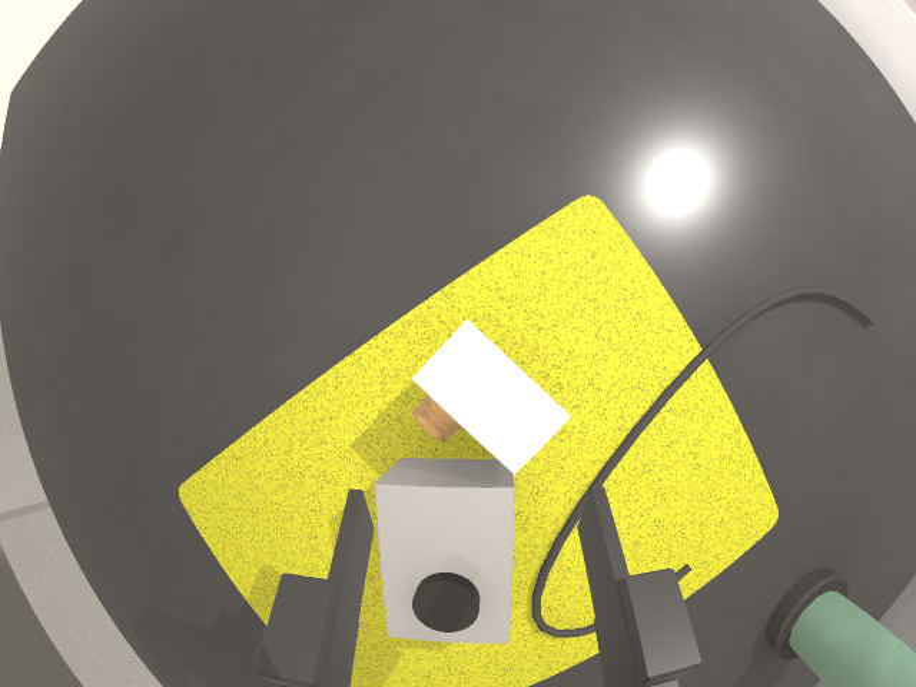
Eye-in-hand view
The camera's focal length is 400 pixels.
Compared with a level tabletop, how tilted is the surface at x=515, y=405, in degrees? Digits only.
0
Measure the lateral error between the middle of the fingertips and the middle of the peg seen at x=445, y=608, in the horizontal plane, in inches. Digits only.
3.0
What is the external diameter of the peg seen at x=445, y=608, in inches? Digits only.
1.3
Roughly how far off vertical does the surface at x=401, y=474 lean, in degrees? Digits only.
0
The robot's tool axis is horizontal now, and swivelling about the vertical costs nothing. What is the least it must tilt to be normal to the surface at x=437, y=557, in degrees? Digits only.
90
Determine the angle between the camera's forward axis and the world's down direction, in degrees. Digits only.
6
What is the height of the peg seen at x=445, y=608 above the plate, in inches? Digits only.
0.4
